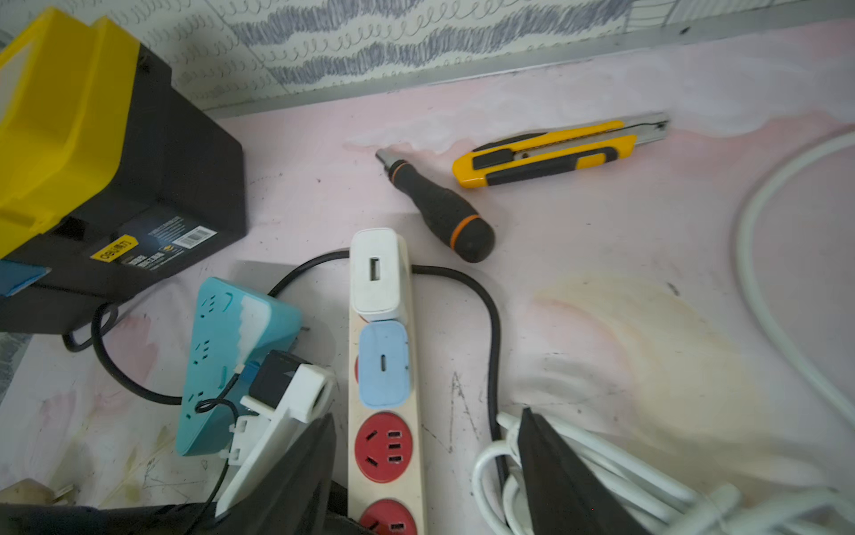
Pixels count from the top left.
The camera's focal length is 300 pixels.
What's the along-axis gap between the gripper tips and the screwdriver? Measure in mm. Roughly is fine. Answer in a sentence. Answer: Looking down the gripper's axis, the fingertips are behind the screwdriver by 165 millimetres.
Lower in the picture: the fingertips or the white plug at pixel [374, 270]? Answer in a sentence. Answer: In the picture, the fingertips appear lower than the white plug at pixel [374, 270].
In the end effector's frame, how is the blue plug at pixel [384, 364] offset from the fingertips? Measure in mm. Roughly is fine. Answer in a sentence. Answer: Measured from the fingertips in the end effector's frame, the blue plug at pixel [384, 364] lies 23 millimetres to the left, 37 millimetres down and 66 millimetres forward.
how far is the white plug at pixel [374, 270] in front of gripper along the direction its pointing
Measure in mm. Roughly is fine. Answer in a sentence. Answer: The forward distance from the fingertips along the gripper's pointing direction to the white plug at pixel [374, 270] is 84 millimetres.
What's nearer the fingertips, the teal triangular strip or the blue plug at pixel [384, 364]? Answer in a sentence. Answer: Considering the teal triangular strip and the blue plug at pixel [384, 364], the one nearest the gripper tips turns out to be the blue plug.
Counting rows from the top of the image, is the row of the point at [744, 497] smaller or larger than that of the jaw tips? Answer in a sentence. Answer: The row number is larger for the point at [744, 497].
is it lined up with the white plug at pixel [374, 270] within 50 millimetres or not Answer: Yes.
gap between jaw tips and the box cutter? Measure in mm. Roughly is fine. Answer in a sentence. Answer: The separation between the fingertips and the box cutter measures 212 millimetres.
